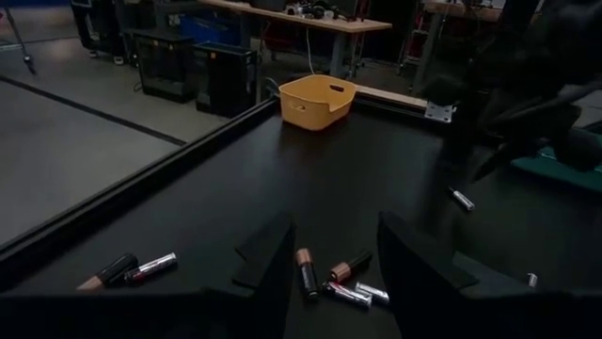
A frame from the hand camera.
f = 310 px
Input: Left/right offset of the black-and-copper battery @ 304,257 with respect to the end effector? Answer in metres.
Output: Left: 0.009 m
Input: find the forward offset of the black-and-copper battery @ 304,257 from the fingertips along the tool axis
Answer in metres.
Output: 0.150 m
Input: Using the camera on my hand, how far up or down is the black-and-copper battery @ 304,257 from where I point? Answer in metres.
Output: Down: 0.121 m
